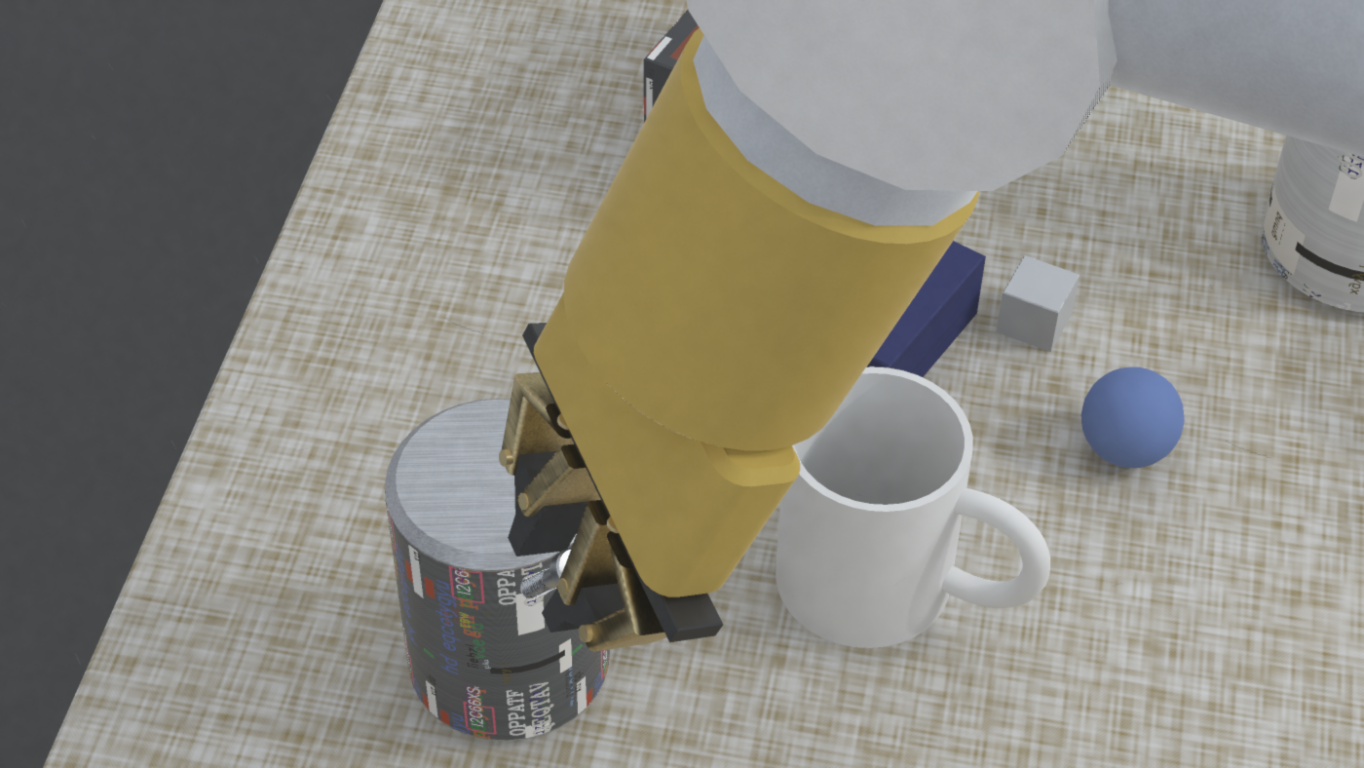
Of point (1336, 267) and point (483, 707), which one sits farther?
point (1336, 267)

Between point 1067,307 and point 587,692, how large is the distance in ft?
0.89

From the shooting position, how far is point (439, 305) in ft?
3.24

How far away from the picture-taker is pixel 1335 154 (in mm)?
934

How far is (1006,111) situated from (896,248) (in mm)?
63

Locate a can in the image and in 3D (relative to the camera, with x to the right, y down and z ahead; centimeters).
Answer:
[473,587], at (-6.9, 6.7, 77.3)

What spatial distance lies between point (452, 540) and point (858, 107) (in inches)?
13.02

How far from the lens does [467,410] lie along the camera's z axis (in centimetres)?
80.5

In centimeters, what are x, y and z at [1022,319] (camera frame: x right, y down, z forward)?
(14.0, -2.7, 96.8)

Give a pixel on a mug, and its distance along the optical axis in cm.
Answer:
(892, 549), 83.1 cm

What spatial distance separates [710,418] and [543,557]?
23.4 centimetres

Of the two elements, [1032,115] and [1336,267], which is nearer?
[1032,115]

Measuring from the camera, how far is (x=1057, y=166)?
104.8 centimetres

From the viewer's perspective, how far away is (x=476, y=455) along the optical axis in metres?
0.79

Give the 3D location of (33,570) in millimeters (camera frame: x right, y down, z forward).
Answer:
(-504, 145, 1832)

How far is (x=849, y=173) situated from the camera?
19.53 inches

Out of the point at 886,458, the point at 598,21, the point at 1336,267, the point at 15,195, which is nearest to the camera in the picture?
the point at 886,458

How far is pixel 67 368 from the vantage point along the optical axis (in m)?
1.97

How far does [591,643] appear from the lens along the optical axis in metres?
0.61
